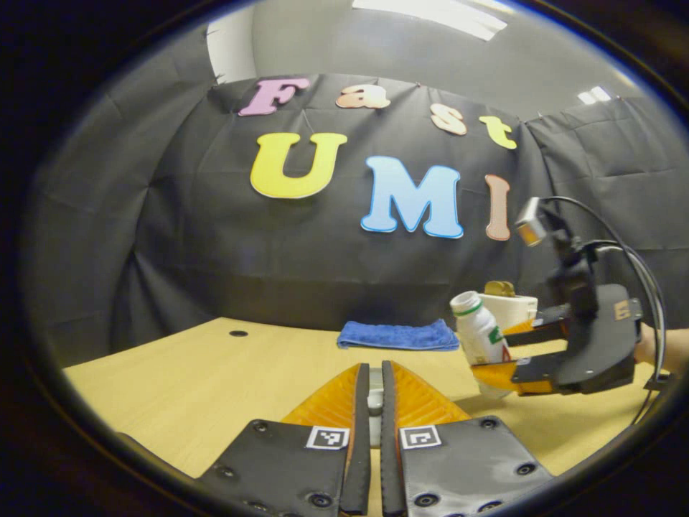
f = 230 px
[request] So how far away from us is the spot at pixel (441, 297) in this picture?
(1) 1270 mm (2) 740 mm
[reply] (2) 740 mm
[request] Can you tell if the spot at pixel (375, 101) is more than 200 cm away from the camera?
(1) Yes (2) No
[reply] (2) No
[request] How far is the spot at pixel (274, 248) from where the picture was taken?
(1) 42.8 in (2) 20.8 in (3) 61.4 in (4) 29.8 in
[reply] (4) 29.8 in
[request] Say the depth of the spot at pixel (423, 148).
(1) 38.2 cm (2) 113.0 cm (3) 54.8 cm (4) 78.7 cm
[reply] (4) 78.7 cm
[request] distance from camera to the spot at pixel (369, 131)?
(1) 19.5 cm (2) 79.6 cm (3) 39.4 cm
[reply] (2) 79.6 cm
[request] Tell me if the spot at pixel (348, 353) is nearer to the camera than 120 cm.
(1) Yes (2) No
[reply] (1) Yes
